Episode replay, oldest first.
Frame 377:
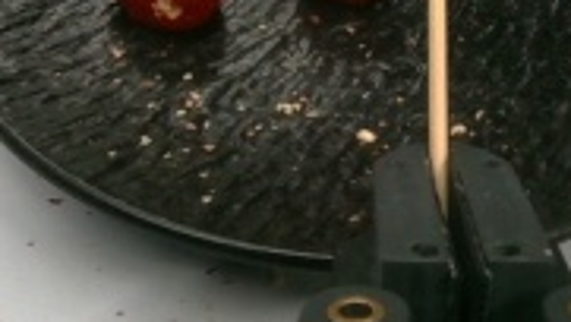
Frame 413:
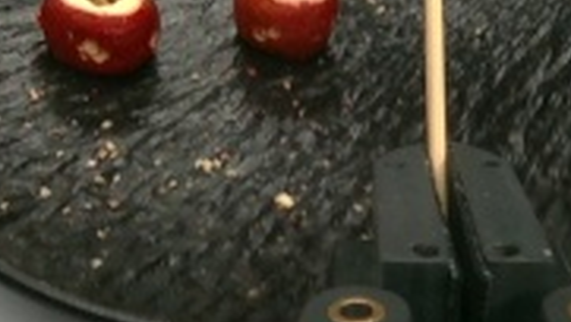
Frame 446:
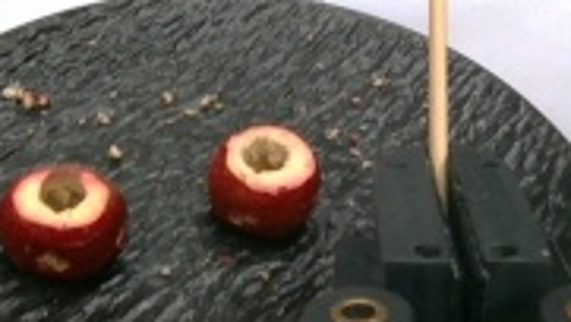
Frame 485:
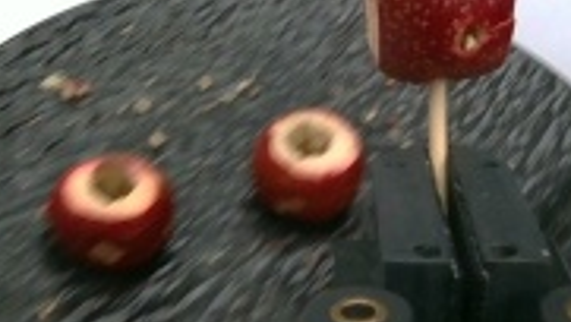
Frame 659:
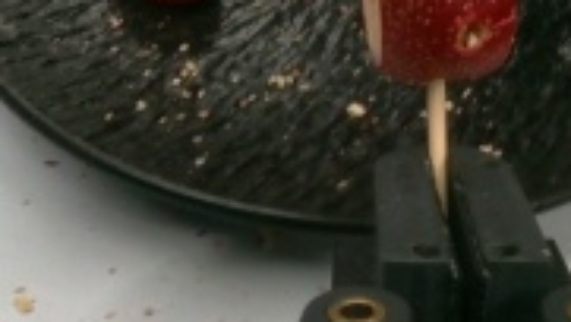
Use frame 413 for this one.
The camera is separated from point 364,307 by 72 millimetres.
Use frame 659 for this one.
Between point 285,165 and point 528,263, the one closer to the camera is point 528,263.
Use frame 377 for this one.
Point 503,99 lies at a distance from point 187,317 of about 100 millimetres.
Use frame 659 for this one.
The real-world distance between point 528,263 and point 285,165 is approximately 86 millimetres.
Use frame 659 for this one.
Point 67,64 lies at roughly 168 millimetres from the camera.
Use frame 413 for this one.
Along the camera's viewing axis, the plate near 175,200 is 159 millimetres out.
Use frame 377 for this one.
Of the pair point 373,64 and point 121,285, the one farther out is point 373,64.
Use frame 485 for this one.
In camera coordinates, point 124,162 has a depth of 179 millimetres.
